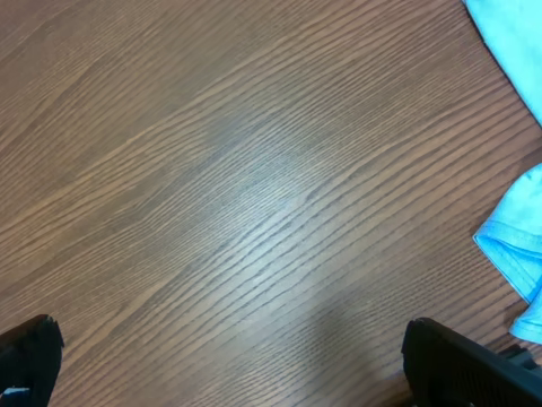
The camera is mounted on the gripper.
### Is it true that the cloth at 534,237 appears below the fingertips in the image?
No.

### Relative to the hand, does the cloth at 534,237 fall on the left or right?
Right.

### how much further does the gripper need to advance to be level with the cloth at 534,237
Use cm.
19.2 cm.

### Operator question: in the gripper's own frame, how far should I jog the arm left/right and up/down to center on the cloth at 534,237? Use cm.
Right 25.1 cm and down 8.1 cm.

